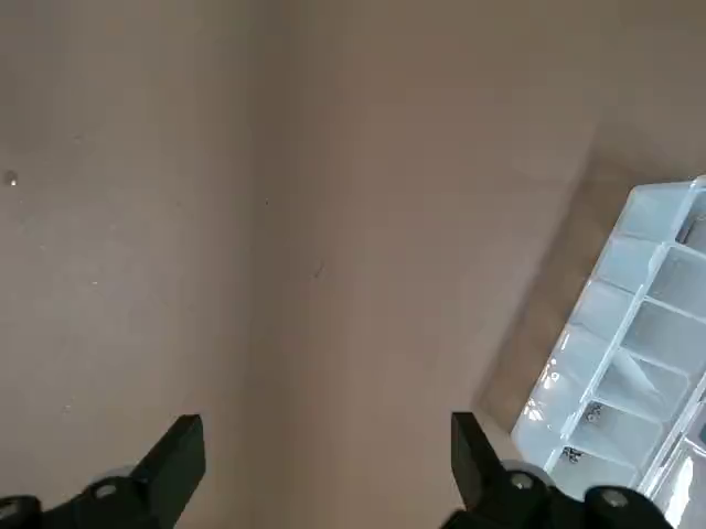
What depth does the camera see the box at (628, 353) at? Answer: 17.1 inches
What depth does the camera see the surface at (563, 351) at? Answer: 19.7 inches
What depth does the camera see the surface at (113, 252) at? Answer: 19.8 inches
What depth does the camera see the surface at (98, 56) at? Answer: 18.2 inches
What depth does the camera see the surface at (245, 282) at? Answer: 20.0 inches
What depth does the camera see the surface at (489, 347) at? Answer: 20.5 inches
